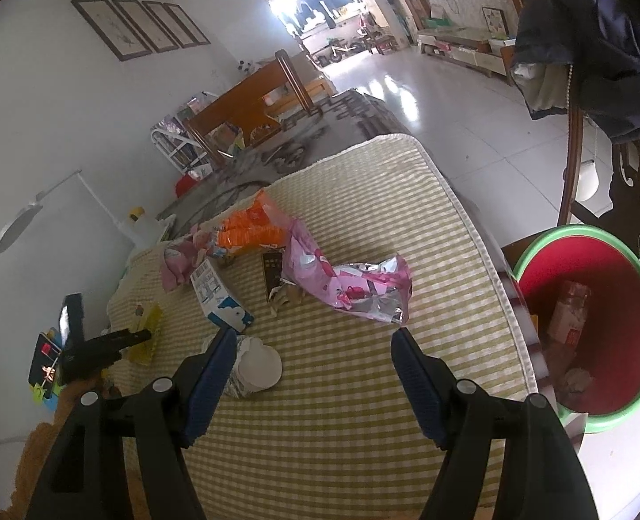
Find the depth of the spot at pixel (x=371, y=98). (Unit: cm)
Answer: Depth: 57.5cm.
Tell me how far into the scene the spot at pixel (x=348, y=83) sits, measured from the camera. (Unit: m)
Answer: The depth is 3.170m.
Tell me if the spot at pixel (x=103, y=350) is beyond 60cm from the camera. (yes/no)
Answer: No.
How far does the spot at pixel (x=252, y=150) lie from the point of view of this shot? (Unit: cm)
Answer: Around 73.5cm.
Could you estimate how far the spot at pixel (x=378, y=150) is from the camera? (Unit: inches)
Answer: Around 15.6in.
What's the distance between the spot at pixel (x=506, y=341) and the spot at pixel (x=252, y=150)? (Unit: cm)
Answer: They're about 76.6cm apart.
